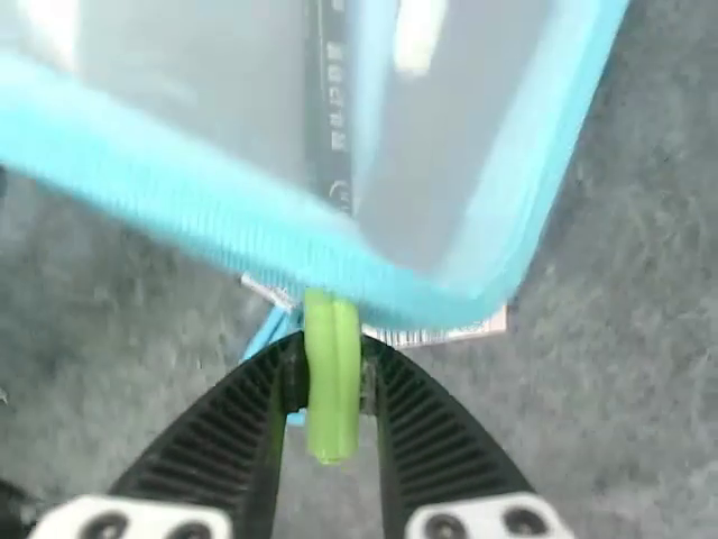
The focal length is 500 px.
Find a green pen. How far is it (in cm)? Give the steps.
Position in the image: (331, 417)
Edge pixels: (333, 294), (333, 463)
Size in the image = 463 - 294 = 169 px
Physical size ≈ 4.2 cm
Depth = focal length × physical size / size in the image = 500 × 4.2 / 169 = 12.4 cm
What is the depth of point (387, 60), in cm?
18.5
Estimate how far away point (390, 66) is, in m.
0.186
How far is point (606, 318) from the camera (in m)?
0.221
